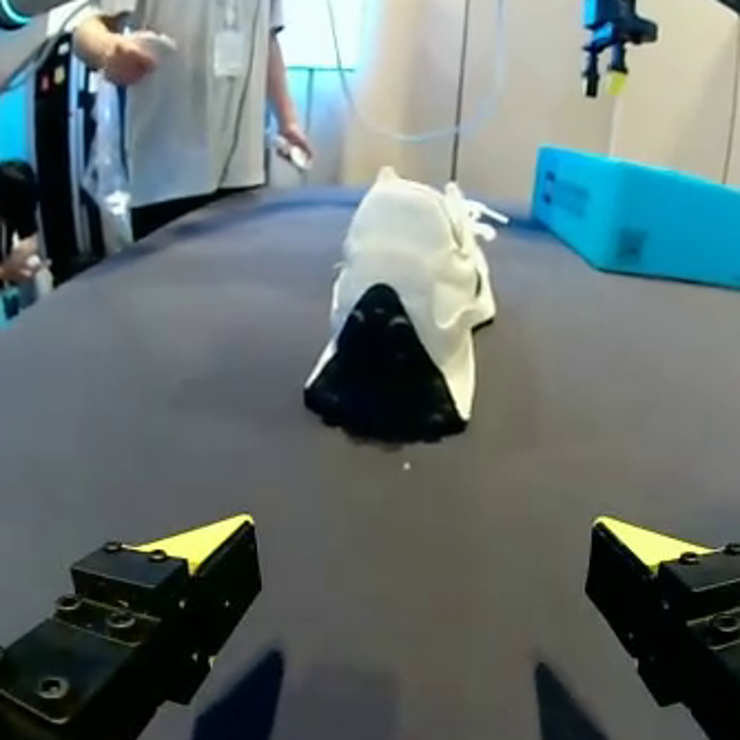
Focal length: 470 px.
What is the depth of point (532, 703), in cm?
11.6
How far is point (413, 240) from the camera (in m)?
0.205
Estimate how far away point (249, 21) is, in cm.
76.7
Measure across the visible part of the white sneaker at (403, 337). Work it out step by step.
Physical size ≈ 12.7 cm
Endpoints: (378, 437), (440, 190)
Apparent size = √((440 − 378)² + (437 − 190)²) = 255 px
